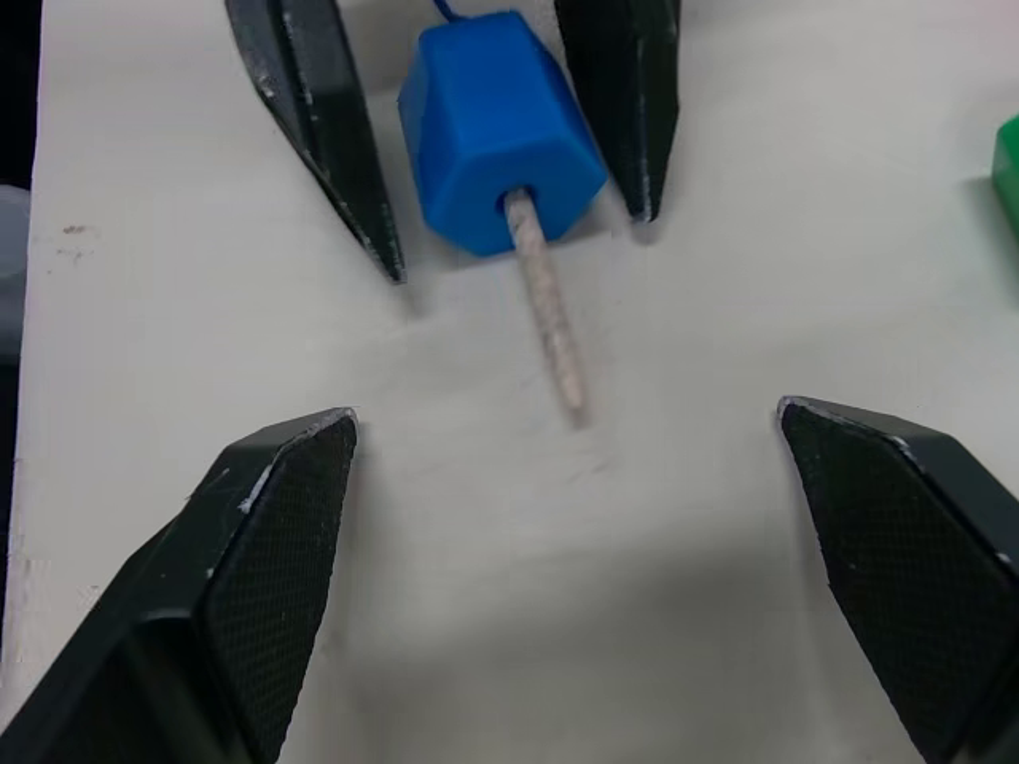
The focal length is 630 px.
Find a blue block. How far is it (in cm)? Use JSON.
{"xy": [494, 123], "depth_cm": 9.5}
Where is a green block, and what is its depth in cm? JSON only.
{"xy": [1007, 152], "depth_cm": 10.7}
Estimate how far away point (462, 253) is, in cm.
11.7
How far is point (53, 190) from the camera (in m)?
0.128
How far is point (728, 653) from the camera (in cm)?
9.0
